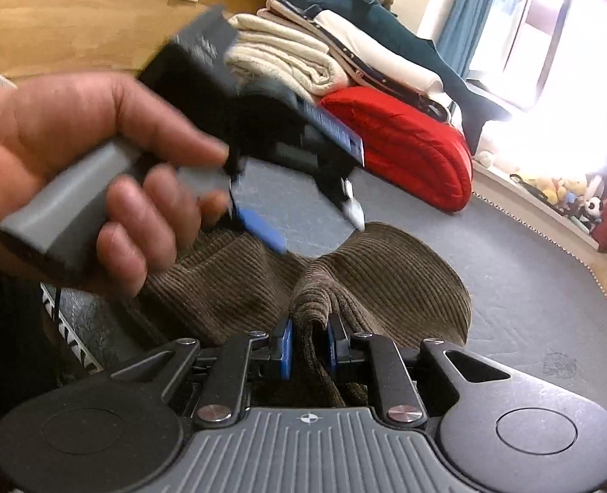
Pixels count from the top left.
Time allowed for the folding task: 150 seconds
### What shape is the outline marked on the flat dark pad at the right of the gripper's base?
The outline is a rounded oval.

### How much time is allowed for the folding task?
The folding task is allowed 150 seconds.

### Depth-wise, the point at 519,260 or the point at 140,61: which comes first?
the point at 519,260

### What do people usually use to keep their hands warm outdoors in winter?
Gloves or mittens

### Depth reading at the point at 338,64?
43.1 inches

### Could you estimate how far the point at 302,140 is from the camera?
6.4 inches

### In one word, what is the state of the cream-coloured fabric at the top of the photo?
Folded

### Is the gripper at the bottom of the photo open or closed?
Mostly closed, pinching brown fabric

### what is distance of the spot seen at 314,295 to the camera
5.3 inches

